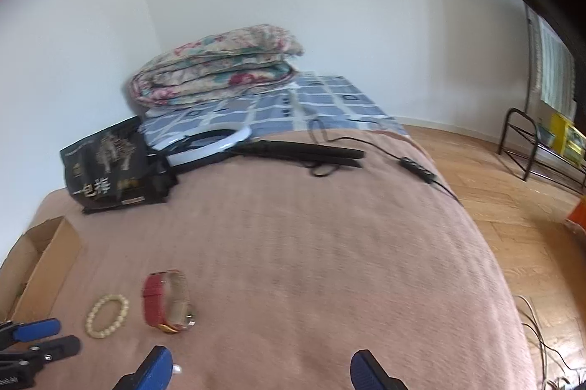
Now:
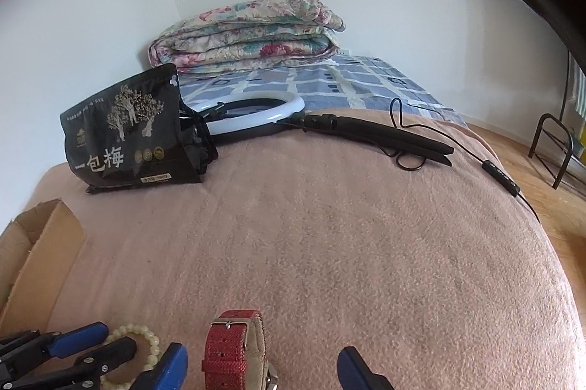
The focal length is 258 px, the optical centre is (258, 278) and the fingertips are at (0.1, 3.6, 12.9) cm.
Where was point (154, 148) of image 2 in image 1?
[131, 178]
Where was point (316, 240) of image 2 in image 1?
[232, 233]
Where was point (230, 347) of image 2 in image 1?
[154, 287]
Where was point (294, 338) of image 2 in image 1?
[207, 291]
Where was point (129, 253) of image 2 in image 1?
[113, 253]
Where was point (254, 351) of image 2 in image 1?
[179, 298]
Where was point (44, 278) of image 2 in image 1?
[52, 272]
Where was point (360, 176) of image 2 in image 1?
[276, 186]
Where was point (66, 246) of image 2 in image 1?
[68, 251]
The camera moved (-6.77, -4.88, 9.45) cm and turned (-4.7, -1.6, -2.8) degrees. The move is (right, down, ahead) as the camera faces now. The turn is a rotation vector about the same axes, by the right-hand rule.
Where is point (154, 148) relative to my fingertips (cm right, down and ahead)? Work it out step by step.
In image 1: (131, 178)
Lens distortion: too large to triangulate
Estimated depth ≈ 25.8 cm
Right of the camera ≈ -12.2 cm
Down from the camera ≈ -15.3 cm
From the fingertips = (right, down, depth) - fingertips = (-12.2, -15.3, 25.8) - (0.1, 3.6, 12.9) = (-12.3, -18.9, 12.9) cm
Between the fingers? no
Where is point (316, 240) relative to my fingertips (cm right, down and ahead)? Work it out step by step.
In image 1: (232, 233)
Lens distortion: small
Corrected for the turn = (232, 233) rotated by (4.7, 1.6, 2.8) degrees = (242, 210)
Parallax in x = 242 - 316 = -74 px
Pixels from centre = 242 - 258 = -16 px
Depth = (focal length · move right - pixels from centre · move ahead) / parallax = (258 · (-6.77) - (-16) · 9.45) / (-74) = (-1746.66 - (-151.2)) / (-74) = -1595.46 / (-74) = 21.6 cm
Right of the camera ≈ 5.0 cm
Down from the camera ≈ -3.3 cm
From the fingertips = (right, down, depth) - fingertips = (5.0, -3.3, 21.6) - (0.1, 3.6, 12.9) = (4.9, -6.9, 8.7) cm
Between the fingers? no
